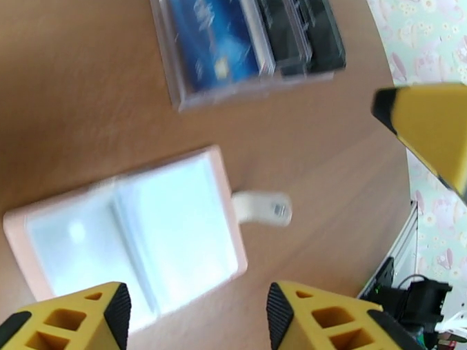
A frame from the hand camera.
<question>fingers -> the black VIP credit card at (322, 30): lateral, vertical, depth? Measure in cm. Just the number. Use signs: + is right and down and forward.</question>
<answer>[9.0, -7.4, 15.7]</answer>
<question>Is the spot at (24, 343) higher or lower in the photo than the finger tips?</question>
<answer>lower</answer>
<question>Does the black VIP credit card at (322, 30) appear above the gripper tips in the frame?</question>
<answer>yes</answer>
